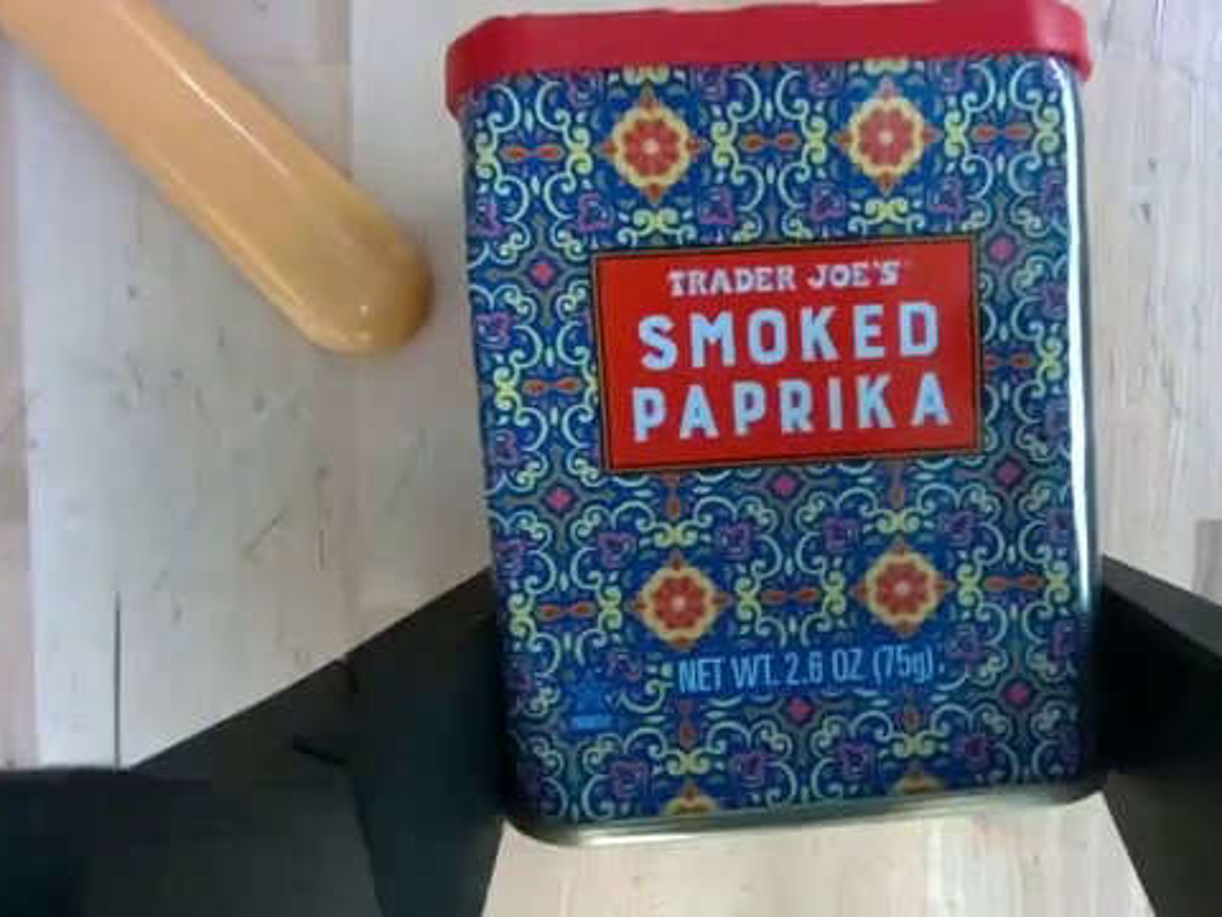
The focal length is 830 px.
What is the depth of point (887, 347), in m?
0.079
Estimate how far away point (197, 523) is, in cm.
11.7
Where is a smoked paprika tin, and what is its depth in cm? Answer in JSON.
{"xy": [775, 406], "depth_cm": 7.9}
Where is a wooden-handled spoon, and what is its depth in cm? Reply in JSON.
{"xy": [194, 166], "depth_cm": 11.0}
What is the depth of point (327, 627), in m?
0.119
